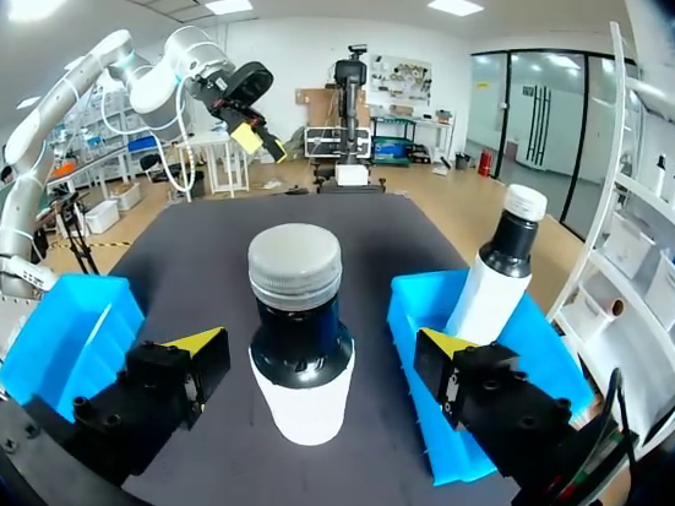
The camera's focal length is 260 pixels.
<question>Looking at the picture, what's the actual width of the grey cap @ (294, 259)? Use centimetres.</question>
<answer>~3.7 cm.</answer>
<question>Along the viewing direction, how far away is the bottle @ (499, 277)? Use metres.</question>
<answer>~0.193 m.</answer>
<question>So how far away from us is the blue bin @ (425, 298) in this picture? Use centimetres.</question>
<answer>~30.0 cm.</answer>
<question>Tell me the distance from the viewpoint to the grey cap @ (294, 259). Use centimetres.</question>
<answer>~9.9 cm.</answer>
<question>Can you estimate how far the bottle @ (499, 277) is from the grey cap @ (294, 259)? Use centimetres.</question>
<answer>~18.7 cm.</answer>
